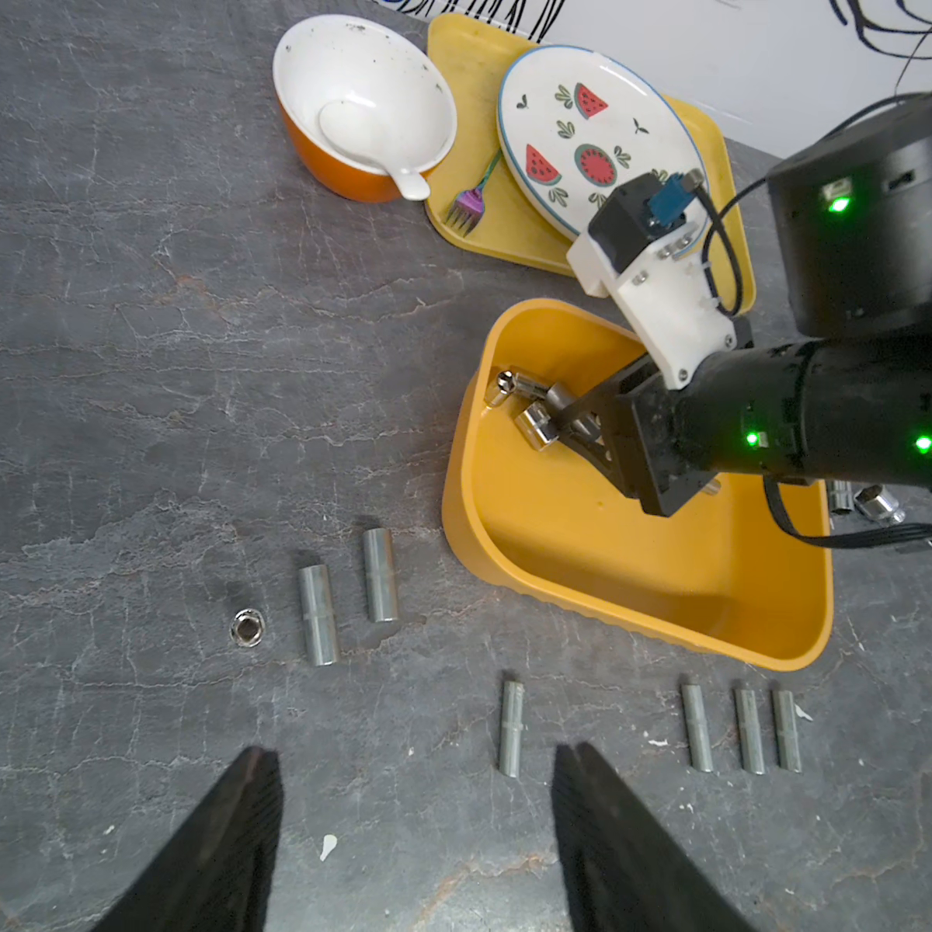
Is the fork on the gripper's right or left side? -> In this image, the fork sits on the gripper's right.
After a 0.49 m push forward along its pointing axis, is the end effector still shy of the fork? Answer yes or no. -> No
